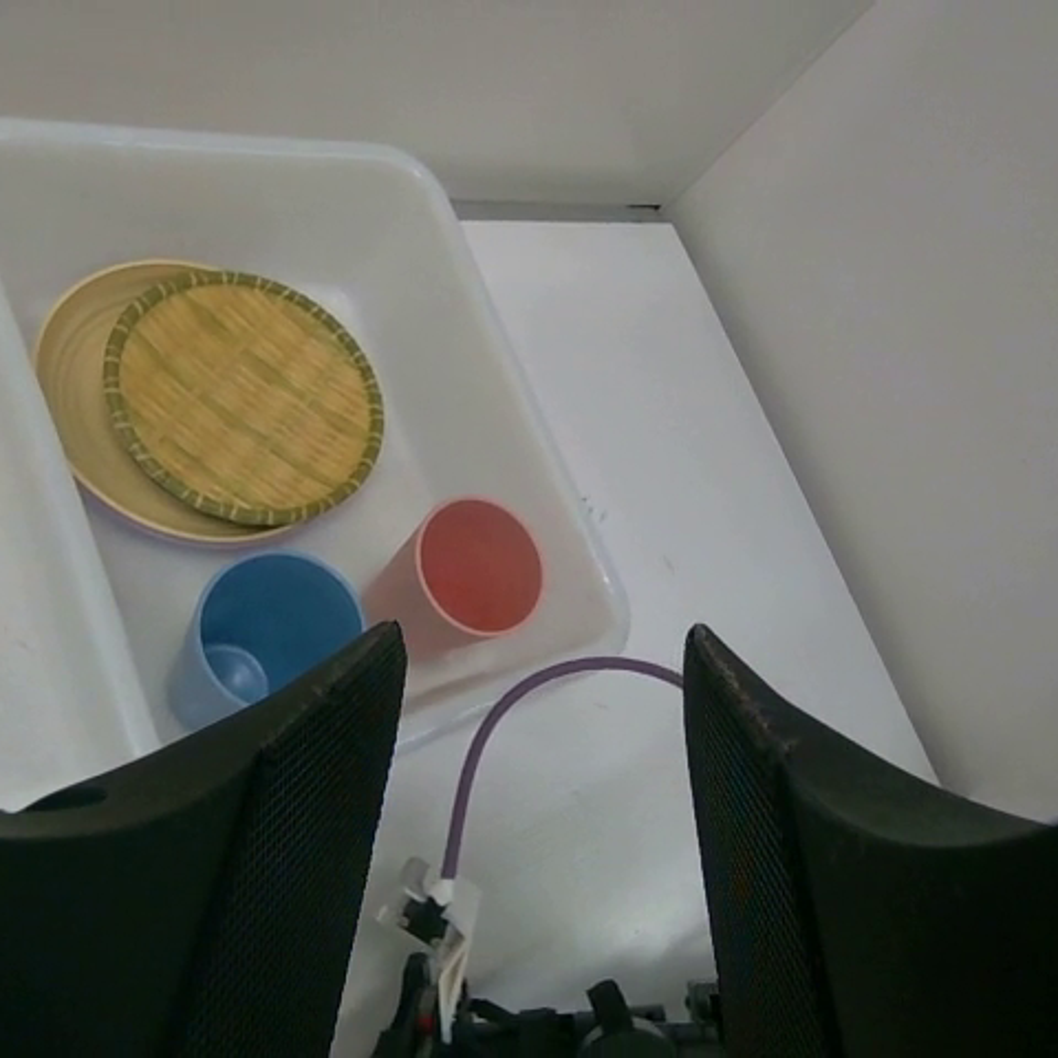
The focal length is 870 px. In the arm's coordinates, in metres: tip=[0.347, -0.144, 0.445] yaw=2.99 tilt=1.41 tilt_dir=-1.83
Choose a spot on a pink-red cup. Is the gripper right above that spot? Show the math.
Pink-red cup: pixel (463, 583)
Going straight down, the gripper lands at: (131, 879)
Offset right in the image ≈ 0.139 m
Offset up in the image ≈ 0.176 m
Image right, in the arm's axes = (cos(yaw), sin(yaw)) = (cos(2.99), sin(2.99)) = (-0.989, 0.151)
Image up, in the arm's axes = (-sin(yaw), cos(yaw)) = (-0.151, -0.989)
Move = offset right * image right + offset up * image up = 0.139 * (-0.989, 0.151) + 0.176 * (-0.151, -0.989) = (-0.164, -0.153) m
Target = tip + move = (0.347, -0.144) + (-0.164, -0.153) = (0.183, -0.297) m
Length of the move = sqrt((-0.164)^2 + (-0.153)^2) = 0.224 m
Lined up (within 0.02 m)? 0.224 >= 0.02, so no
